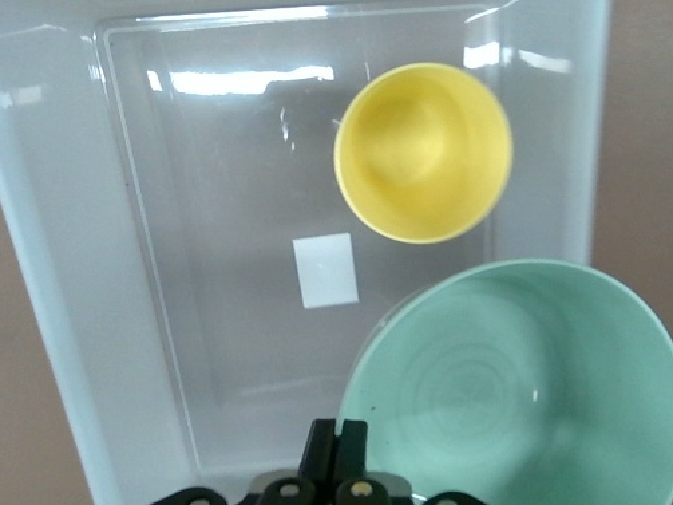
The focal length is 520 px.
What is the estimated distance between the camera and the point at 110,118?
11.89 inches

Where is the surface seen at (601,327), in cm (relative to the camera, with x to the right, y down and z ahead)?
(9.6, 2.7, 18.0)

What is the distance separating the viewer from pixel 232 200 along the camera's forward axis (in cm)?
31.6

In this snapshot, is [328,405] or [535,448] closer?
[535,448]

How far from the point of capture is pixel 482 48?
0.958 ft

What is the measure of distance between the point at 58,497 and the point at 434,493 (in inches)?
11.96

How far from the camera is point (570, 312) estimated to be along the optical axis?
18.8 cm

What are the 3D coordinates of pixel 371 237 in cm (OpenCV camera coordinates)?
(2.2, -0.9, 32.4)

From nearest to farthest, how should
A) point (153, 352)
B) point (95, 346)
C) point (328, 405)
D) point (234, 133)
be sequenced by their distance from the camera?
point (95, 346) → point (234, 133) → point (153, 352) → point (328, 405)

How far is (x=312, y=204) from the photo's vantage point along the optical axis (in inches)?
12.49

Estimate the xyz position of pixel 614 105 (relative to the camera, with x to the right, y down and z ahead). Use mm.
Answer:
(166, -88, 301)

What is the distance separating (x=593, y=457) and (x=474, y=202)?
0.120m

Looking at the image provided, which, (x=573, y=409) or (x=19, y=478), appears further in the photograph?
(x=19, y=478)

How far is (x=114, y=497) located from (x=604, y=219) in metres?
0.325

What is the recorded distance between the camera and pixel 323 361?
0.347m

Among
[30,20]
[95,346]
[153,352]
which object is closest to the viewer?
[30,20]

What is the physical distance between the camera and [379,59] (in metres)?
0.293

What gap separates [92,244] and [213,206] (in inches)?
2.76

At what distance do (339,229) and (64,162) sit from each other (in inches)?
5.88

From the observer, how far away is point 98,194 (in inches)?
11.38

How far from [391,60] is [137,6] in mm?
134

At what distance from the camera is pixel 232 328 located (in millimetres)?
340
